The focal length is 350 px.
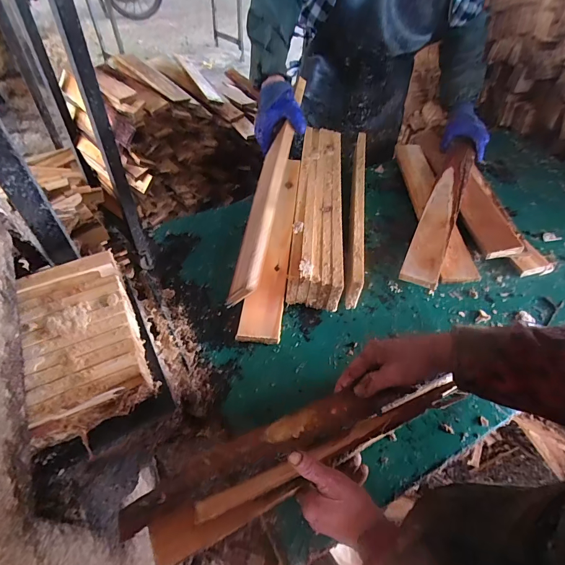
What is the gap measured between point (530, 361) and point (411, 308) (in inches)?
10.50

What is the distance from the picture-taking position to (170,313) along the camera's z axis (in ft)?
2.093

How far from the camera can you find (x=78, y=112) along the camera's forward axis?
4.927ft

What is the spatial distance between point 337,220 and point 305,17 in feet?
1.975

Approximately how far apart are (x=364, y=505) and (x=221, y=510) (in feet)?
0.542

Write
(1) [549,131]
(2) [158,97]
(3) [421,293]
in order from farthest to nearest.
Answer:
1. (2) [158,97]
2. (1) [549,131]
3. (3) [421,293]

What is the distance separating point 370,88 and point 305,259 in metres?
0.610

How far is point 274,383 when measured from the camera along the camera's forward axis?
0.565 metres

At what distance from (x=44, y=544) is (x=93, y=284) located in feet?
1.102

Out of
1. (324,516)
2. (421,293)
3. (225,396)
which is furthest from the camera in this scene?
(421,293)

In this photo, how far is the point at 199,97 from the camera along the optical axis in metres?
1.587

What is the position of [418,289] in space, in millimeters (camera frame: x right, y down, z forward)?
(273, 13, 699)

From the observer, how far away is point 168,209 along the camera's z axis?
159.1 cm

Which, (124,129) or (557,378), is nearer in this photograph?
(557,378)

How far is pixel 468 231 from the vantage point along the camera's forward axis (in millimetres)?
771

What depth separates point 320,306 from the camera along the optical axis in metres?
0.639

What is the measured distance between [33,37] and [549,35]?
1.824 meters

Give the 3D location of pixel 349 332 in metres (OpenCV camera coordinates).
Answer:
(0.122, 0.091, 0.633)

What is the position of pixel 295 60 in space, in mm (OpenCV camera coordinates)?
(41, -692, 1085)

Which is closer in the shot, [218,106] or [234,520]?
[234,520]

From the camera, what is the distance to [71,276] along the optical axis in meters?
0.556

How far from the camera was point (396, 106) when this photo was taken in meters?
1.051

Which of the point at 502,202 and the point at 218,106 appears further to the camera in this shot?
the point at 218,106
